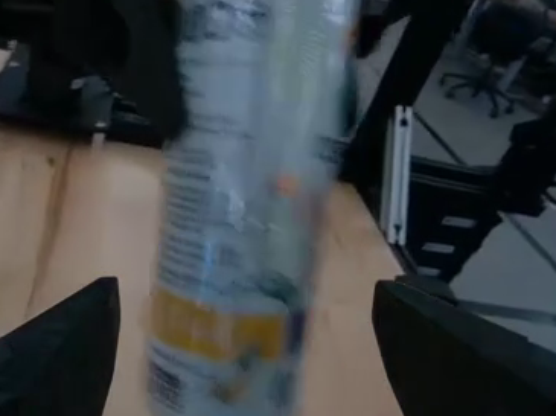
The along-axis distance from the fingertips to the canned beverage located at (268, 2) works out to 2 inches.
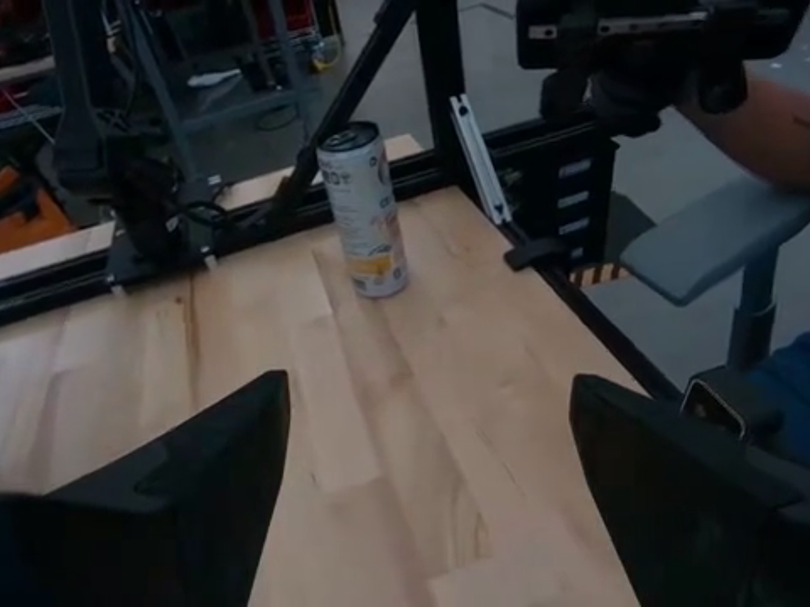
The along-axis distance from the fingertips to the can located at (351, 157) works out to 14 inches.
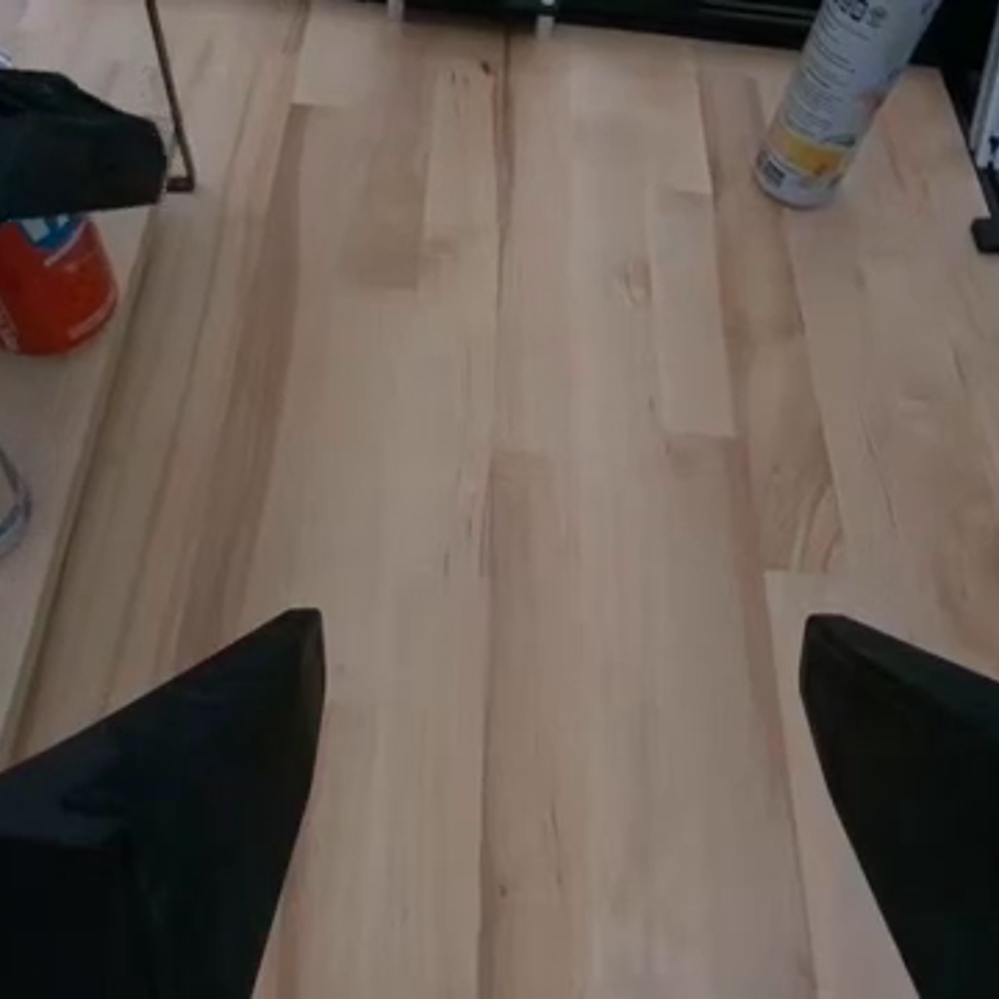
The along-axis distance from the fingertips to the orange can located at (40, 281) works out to 12 inches.
